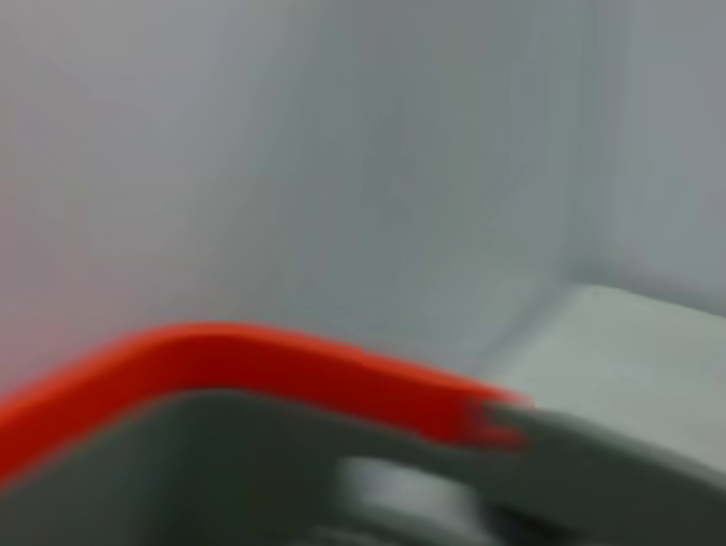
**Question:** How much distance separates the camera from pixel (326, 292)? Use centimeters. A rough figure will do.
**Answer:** 56 cm, roughly.

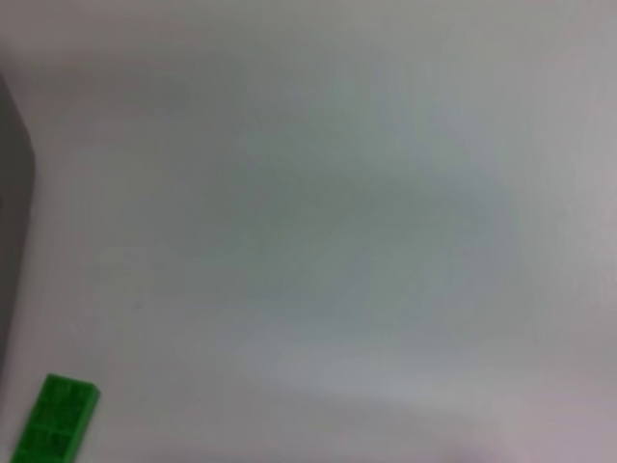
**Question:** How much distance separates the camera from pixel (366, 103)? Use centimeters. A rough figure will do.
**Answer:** 26 cm, roughly.

